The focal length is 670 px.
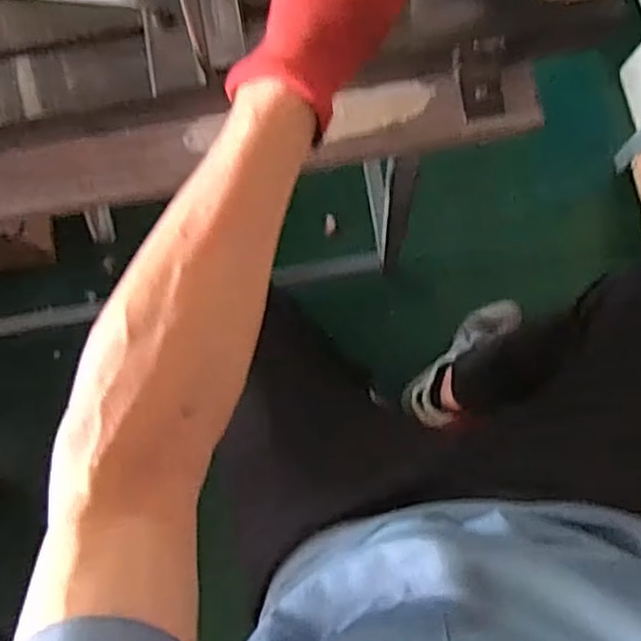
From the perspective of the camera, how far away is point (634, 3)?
1.066m

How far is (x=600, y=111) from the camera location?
1.099 metres

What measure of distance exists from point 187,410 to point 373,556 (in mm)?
138

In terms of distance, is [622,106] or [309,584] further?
[622,106]

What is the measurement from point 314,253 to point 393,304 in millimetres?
189

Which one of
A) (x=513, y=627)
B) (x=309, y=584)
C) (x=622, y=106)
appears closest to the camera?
(x=513, y=627)

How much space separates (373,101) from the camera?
1.631 ft

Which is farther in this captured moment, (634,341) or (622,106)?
(622,106)

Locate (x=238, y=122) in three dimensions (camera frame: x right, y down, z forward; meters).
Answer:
(-0.041, -0.101, 0.339)

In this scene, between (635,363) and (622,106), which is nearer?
(635,363)

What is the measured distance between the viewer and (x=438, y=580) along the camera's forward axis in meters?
0.358

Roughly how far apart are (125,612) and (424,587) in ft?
0.531

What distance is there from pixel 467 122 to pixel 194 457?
310 millimetres

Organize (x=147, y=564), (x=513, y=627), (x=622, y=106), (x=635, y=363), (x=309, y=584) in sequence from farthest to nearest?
(x=622, y=106) > (x=635, y=363) > (x=309, y=584) > (x=513, y=627) > (x=147, y=564)

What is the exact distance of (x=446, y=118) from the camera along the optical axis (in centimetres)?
48.8

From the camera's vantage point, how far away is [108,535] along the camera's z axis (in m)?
0.286

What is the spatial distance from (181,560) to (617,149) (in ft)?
3.440

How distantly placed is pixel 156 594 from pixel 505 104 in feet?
1.298

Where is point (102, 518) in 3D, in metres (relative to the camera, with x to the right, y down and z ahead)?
(-0.091, 0.082, 0.291)

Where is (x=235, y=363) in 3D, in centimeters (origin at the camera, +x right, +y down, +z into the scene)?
(-4.3, 2.2, 35.6)

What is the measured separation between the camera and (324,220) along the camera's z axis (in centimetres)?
113.1

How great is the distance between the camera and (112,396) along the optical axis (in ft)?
1.030

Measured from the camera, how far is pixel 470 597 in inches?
13.49
